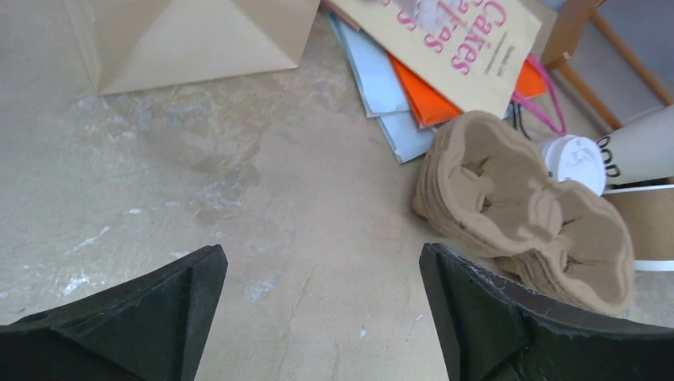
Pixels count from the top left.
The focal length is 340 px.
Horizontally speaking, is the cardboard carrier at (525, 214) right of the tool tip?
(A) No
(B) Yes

(B) Yes

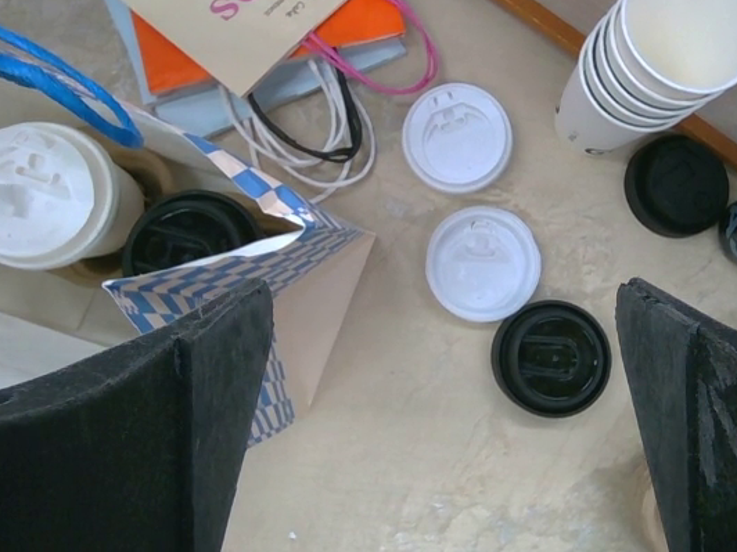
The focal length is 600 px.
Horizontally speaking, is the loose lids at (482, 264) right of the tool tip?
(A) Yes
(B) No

(A) Yes

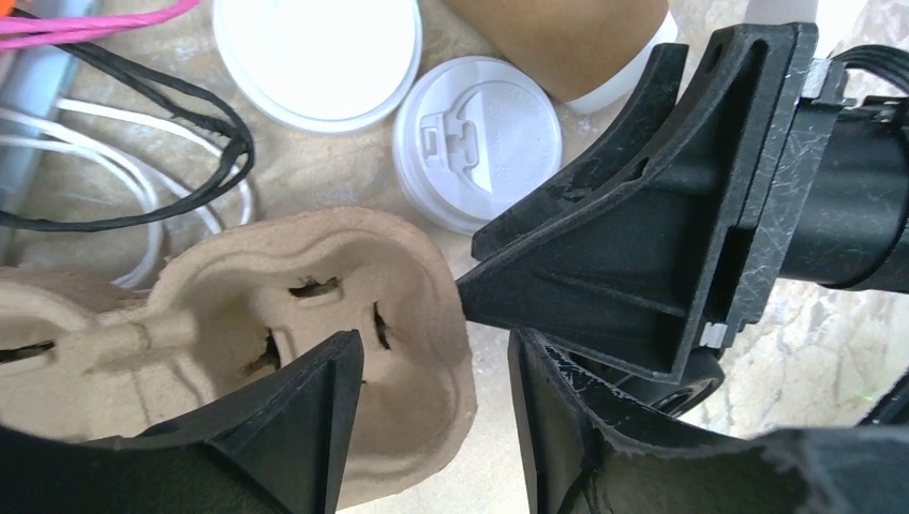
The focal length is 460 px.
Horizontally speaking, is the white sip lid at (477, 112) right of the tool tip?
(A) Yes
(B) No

(A) Yes

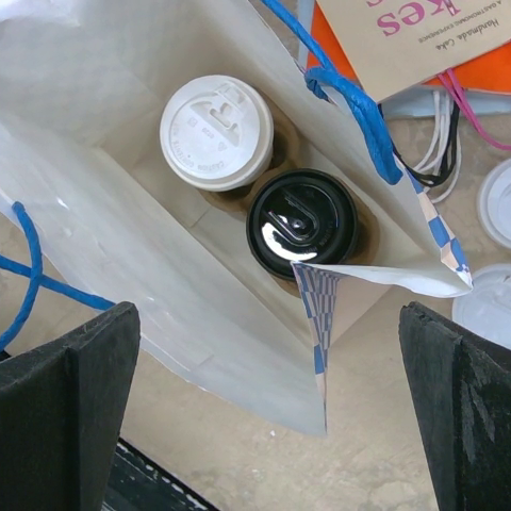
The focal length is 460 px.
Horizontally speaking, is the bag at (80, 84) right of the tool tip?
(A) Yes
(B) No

(B) No

